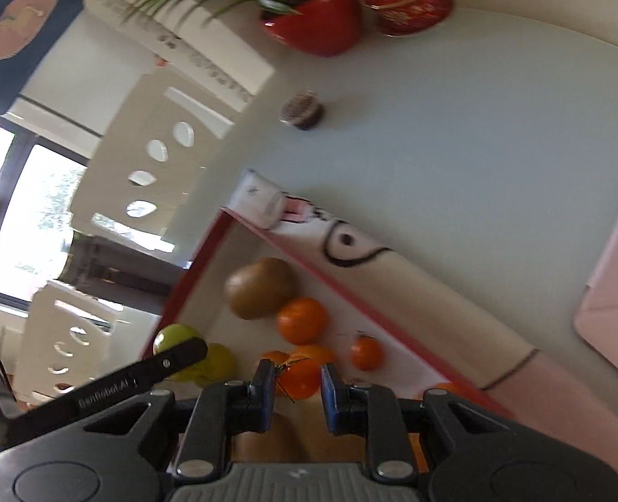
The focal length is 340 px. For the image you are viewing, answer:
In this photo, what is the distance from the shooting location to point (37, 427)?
0.404ft

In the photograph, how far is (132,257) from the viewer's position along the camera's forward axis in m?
0.394

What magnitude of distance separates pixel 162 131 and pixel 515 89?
1.955ft

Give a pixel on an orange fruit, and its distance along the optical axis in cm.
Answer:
[301,377], 23.5 cm

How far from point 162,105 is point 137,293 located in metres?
0.398

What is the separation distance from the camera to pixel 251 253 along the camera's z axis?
0.359 m

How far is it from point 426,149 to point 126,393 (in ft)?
1.040

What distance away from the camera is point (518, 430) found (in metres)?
0.059

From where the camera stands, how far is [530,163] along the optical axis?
0.785 ft

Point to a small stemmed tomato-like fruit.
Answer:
(366, 352)

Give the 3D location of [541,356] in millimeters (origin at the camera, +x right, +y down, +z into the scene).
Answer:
(147, 62, 171)

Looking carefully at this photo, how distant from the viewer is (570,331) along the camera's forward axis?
0.587 ft

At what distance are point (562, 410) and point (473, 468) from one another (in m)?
0.166

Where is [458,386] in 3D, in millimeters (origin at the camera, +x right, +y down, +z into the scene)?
(74, 65, 146)

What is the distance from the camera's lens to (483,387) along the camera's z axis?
0.610 ft

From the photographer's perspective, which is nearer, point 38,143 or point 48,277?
point 38,143

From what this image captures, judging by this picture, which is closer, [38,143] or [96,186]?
[96,186]

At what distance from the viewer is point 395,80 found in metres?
0.369

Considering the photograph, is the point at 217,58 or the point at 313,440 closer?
the point at 313,440
